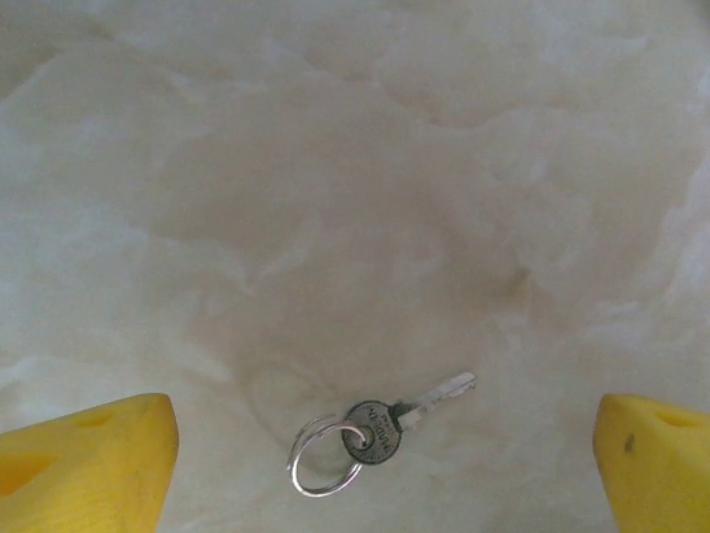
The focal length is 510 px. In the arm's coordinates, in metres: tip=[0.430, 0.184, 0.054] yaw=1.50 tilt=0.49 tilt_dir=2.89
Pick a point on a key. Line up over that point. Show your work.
Key: at (381, 422)
Spot straight below the gripper: (369, 362)
Gap right in the image ≈ 0.003 m
Gap up in the image ≈ -0.017 m
Image right, in the arm's axes = (cos(yaw), sin(yaw)) = (cos(1.50), sin(1.50)) = (0.071, 0.997)
Image up, in the arm's axes = (-sin(yaw), cos(yaw)) = (-0.997, 0.071)
Move = gap right * image right + gap up * image up = 0.003 * (0.071, 0.997) + (-0.017) * (-0.997, 0.071) = (0.017, 0.002) m
Target = tip + move = (0.430, 0.184) + (0.017, 0.002) = (0.447, 0.186) m
Length of the move = sqrt(0.017^2 + 0.002^2) = 0.017 m
Lined up already (within 0.02 m)? 0.017 < 0.02, so yes
